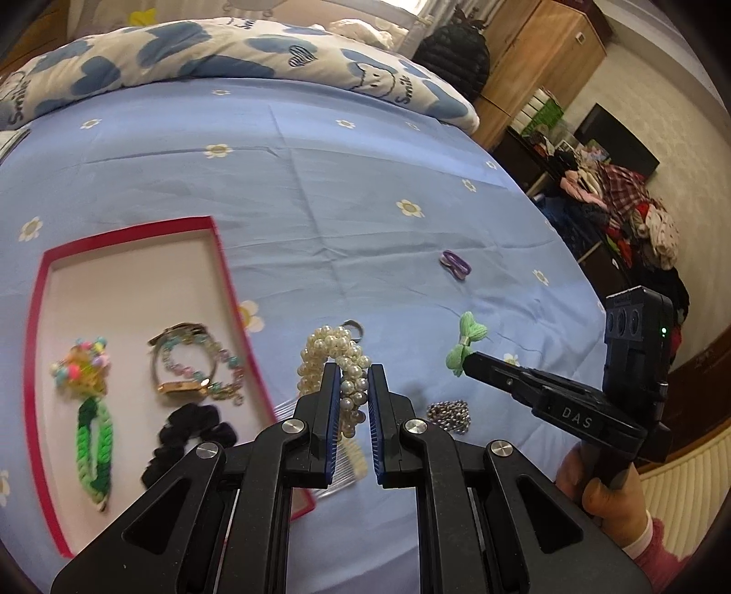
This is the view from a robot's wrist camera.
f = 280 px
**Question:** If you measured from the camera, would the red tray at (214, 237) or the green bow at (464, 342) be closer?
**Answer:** the green bow

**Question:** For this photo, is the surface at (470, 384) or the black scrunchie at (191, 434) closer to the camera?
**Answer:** the black scrunchie at (191, 434)

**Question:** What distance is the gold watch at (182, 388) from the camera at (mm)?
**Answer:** 167 mm

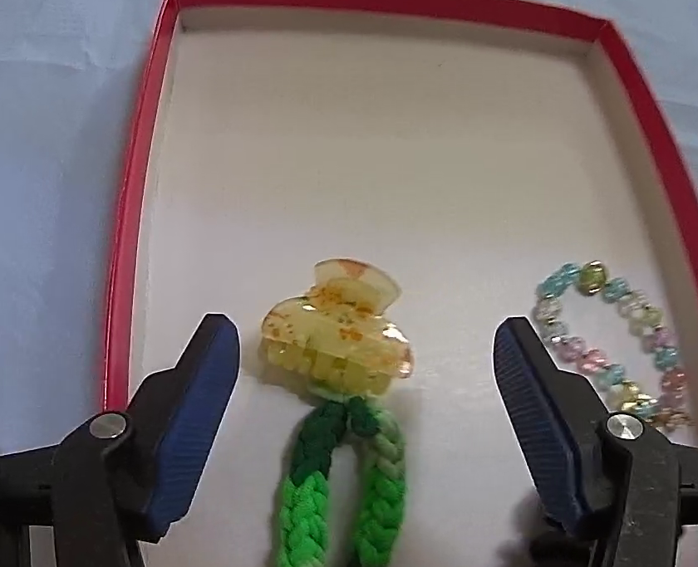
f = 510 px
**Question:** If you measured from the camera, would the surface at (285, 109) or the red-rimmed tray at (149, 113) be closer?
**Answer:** the red-rimmed tray at (149, 113)

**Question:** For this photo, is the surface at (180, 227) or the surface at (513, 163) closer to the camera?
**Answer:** the surface at (180, 227)

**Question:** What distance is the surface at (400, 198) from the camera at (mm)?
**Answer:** 186 mm

